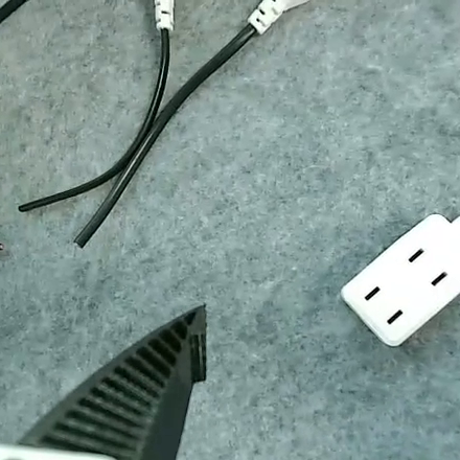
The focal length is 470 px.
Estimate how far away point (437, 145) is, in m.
0.195
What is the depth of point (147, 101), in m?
0.230
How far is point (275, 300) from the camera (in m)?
0.207
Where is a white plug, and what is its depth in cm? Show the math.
Location: (433, 261)
Edges: (393, 243), (446, 304)
Span in pixels = √((446 − 393)² + (304 − 243)²) = 81 px
Real span ≈ 2.9 cm
Depth = focal length × real span / span in pixels = 470 × 2.9 / 81 = 16.8 cm
